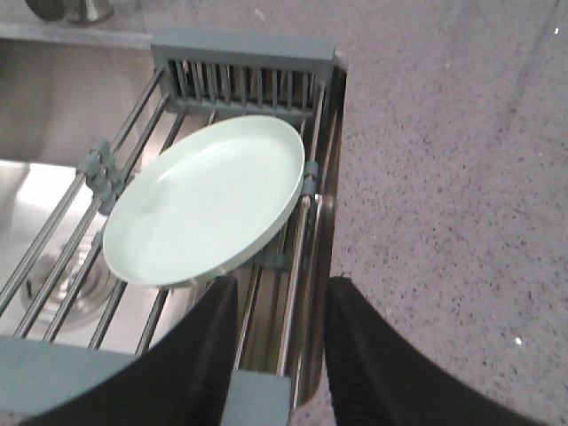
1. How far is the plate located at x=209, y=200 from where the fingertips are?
My estimate: 26.6 cm.
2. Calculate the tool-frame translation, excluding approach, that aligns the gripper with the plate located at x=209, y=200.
It's 6.1 cm left and 6.8 cm down in the gripper's frame.
